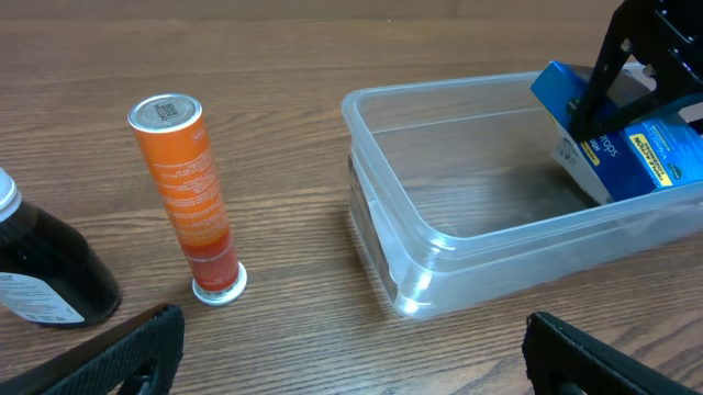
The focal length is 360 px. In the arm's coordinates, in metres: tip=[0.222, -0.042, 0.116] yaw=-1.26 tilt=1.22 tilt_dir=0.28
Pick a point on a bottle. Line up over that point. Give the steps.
Bottle: pixel (59, 290)
Going straight down, the gripper lands: below the picture
Offset right in the picture ≈ -0.141 m
Offset up in the picture ≈ 0.046 m
Picture right, in the arm's axes = (cos(yaw), sin(yaw)) = (cos(-1.26), sin(-1.26)) = (0.306, -0.952)
Picture up, in the arm's axes = (-sin(yaw), cos(yaw)) = (0.952, 0.306)
Move = offset right * picture right + offset up * picture up = -0.141 * (0.306, -0.952) + 0.046 * (0.952, 0.306) = (0.001, 0.148) m
New position = tip + move = (0.222, -0.042) + (0.001, 0.148) = (0.223, 0.106) m
Length of the move = sqrt(0.001^2 + 0.148^2) = 0.148 m
Lined up before the move (within 0.02 m)? 0.148 >= 0.02, so no
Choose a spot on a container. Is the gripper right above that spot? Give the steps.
Container: pixel (479, 224)
Going straight down, the gripper lands: below the picture
Offset right in the picture ≈ 0.117 m
Offset up in the picture ≈ 0.147 m
Picture right, in the arm's axes = (cos(yaw), sin(yaw)) = (cos(-1.26), sin(-1.26)) = (0.306, -0.952)
Picture up, in the arm's axes = (-sin(yaw), cos(yaw)) = (0.952, 0.306)
Move = offset right * picture right + offset up * picture up = 0.117 * (0.306, -0.952) + 0.147 * (0.952, 0.306) = (0.176, -0.066) m
New position = tip + move = (0.222, -0.042) + (0.176, -0.066) = (0.398, -0.108) m
Length of the move = sqrt(0.176^2 + (-0.066)^2) = 0.188 m
Lined up (within 0.02 m)? 0.188 >= 0.02, so no
